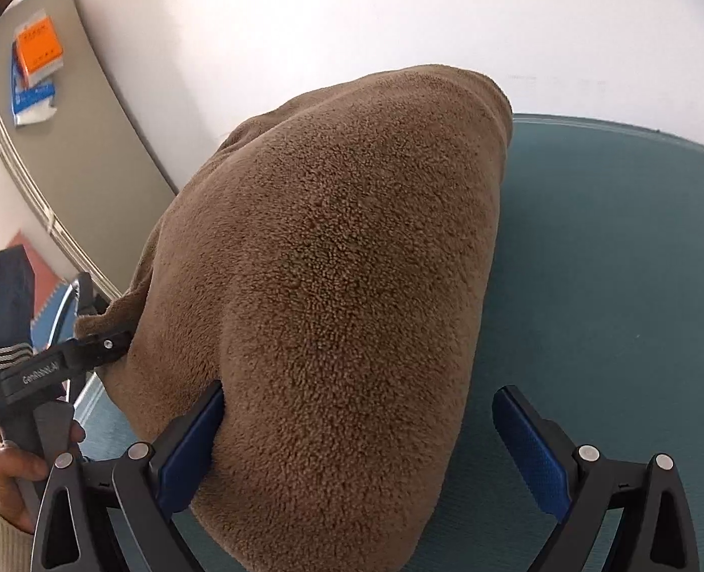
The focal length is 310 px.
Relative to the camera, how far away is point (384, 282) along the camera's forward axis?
0.08 metres

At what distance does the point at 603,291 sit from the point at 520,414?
0.12 meters

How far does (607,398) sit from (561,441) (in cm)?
7.5

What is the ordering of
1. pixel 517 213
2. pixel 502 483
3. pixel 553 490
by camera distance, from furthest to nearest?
pixel 517 213 → pixel 502 483 → pixel 553 490

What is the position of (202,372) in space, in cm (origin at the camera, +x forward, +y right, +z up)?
(10.1, -5.5, -3.1)

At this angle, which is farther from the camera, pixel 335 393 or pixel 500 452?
pixel 500 452

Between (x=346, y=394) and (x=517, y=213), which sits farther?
(x=517, y=213)

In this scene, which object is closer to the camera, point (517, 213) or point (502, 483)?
point (502, 483)

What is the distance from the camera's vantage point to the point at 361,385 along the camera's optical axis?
7.5cm

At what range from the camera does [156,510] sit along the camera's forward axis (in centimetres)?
4.4

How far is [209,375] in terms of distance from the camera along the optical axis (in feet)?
0.33

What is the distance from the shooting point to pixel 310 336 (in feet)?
0.26

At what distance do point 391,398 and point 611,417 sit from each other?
12.1cm

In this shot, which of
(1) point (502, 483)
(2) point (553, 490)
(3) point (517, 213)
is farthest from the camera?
(3) point (517, 213)

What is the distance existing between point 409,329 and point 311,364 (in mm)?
27

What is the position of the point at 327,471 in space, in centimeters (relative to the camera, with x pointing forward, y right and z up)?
(6.9, -0.6, -4.7)

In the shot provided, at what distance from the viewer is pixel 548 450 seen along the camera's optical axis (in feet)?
0.21

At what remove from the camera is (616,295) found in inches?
5.46

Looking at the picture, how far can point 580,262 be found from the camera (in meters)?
0.17

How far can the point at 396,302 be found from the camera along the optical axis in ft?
0.27

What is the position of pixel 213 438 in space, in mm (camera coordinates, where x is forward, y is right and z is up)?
(86, -46, -50)

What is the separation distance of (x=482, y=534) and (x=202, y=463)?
0.373ft
